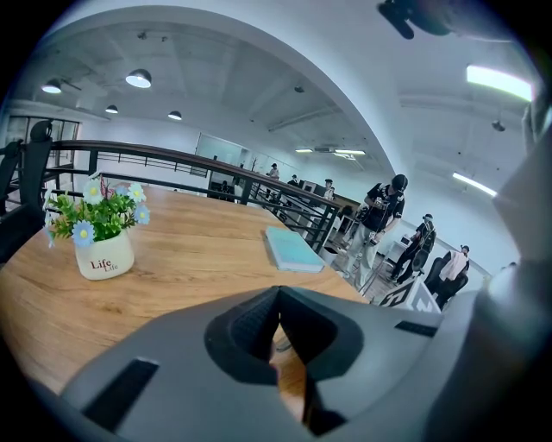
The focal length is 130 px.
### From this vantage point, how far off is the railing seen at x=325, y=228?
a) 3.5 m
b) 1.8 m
b

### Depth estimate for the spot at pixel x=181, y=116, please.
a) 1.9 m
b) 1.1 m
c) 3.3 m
c

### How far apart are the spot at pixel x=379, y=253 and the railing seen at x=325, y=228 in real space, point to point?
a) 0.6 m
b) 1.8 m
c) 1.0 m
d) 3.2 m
d

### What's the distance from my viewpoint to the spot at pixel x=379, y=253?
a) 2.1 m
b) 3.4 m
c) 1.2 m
b

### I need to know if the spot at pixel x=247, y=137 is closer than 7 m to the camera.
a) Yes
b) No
a

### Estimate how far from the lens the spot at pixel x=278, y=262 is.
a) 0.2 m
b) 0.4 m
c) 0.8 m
b

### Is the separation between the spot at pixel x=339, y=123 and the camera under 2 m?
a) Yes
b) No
b

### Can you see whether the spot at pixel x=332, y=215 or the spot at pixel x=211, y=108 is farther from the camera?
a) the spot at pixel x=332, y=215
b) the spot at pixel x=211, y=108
b

